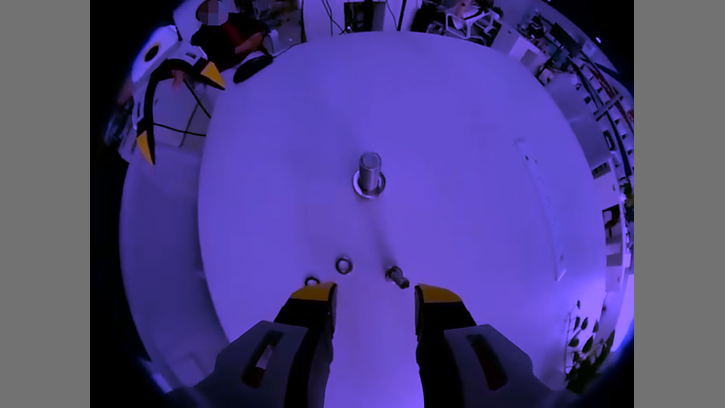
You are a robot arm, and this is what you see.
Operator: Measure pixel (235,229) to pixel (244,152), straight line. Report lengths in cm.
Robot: 12.0 cm
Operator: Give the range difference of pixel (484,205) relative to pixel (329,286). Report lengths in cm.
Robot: 10.9 cm
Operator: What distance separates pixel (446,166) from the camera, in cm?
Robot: 22.0 cm
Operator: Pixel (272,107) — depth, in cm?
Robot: 24.2 cm
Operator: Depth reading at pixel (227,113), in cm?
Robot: 24.3 cm
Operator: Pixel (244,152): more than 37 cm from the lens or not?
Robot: no
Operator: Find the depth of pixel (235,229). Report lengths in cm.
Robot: 19.3 cm
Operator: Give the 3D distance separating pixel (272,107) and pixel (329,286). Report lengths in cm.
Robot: 29.8 cm
